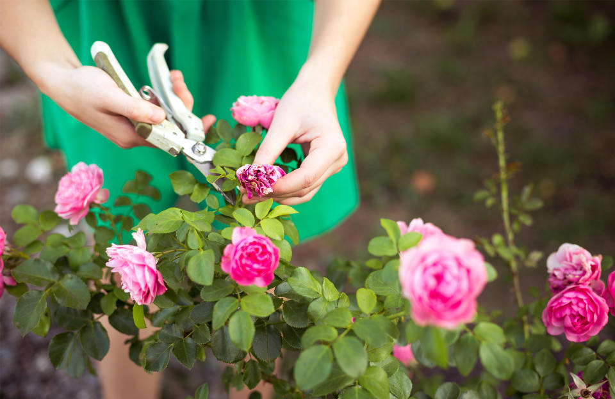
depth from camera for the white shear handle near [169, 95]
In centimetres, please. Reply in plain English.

From the viewpoint of this photo, the white shear handle near [169, 95] is 66.6 cm away.

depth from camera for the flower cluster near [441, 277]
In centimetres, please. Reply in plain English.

From the viewpoint of this photo, the flower cluster near [441, 277] is 43.6 cm away.

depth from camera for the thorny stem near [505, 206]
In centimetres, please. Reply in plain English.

From the viewpoint of this photo, the thorny stem near [505, 206] is 74.1 cm away.

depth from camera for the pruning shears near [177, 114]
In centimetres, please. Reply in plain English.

From the viewpoint of this photo, the pruning shears near [177, 114] is 65.7 cm away.

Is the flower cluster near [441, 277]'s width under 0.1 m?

yes

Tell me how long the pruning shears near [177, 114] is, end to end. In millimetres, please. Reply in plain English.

Physically, the pruning shears near [177, 114] is about 199 mm in length.

